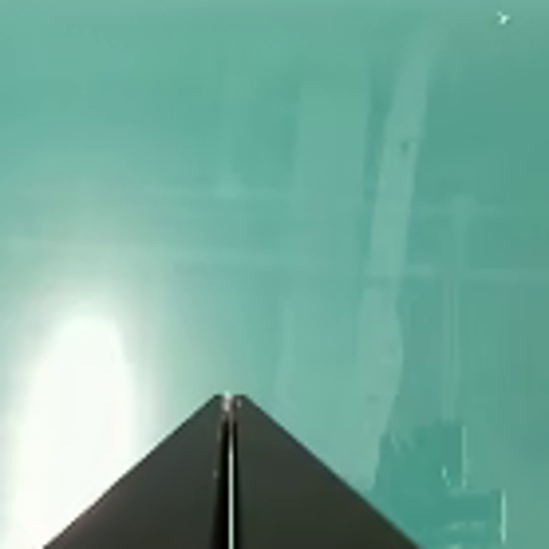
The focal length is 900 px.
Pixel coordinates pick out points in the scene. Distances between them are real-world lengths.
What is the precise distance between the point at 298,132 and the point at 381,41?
0.059m

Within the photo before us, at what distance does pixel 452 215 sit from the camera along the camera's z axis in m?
0.425

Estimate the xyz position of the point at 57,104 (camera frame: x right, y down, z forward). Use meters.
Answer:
(-0.112, -0.088, 0.460)

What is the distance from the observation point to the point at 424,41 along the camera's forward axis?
44.2cm

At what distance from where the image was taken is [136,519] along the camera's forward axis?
114mm

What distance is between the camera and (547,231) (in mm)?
419

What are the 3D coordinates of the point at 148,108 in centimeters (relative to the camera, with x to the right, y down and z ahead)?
(-6.4, -8.4, 45.3)

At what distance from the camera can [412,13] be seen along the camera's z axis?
1.459 feet

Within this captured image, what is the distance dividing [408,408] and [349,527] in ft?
0.992

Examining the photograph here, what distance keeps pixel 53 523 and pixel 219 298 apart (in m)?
0.133

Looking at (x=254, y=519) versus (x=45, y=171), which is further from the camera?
(x=45, y=171)

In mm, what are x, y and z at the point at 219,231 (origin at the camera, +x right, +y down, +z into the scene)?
(-27, -21, 439)

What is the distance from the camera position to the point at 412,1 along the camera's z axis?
1.462 feet

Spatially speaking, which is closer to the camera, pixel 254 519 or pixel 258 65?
pixel 254 519

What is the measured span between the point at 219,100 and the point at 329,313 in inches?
4.71

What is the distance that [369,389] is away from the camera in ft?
1.360

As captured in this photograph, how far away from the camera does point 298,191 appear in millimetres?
436

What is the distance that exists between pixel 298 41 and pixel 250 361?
0.159 meters

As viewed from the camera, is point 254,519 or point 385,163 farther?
point 385,163

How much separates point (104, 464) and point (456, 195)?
206mm

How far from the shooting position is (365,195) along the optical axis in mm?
432
